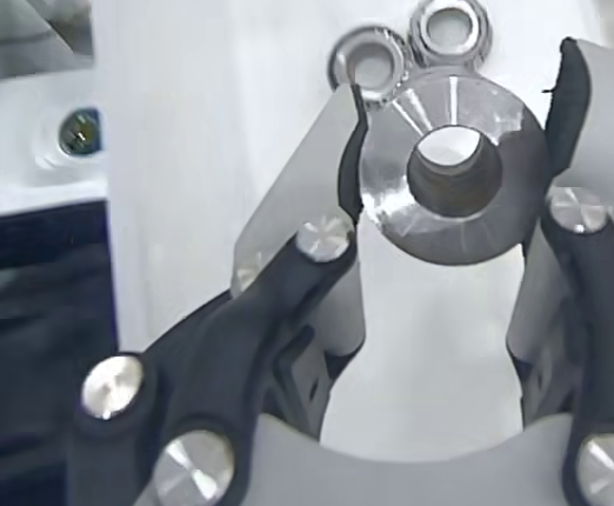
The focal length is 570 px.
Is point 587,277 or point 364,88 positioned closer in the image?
point 587,277

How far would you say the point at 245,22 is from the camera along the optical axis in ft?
0.85

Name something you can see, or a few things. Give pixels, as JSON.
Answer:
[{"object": "thick silver metal ring", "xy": [451, 166]}]

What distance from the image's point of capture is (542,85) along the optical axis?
224mm

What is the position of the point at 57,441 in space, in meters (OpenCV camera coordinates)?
(-0.231, 0.170, 0.644)

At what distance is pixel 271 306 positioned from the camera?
0.09 meters

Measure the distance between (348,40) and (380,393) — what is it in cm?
14.8

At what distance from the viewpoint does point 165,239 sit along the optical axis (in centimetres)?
18.8

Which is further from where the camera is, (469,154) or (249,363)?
(469,154)

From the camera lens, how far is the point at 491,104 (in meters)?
0.10

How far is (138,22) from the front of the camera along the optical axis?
0.19 m

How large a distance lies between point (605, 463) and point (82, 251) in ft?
2.20

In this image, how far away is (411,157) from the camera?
0.11 m

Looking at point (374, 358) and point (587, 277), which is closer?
point (587, 277)

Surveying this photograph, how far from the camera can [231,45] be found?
26.1 cm

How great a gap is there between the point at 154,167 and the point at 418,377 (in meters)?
0.14

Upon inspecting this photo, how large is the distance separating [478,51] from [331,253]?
16.8 cm

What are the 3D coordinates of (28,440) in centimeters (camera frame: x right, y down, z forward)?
(-25.6, 16.8, 64.3)
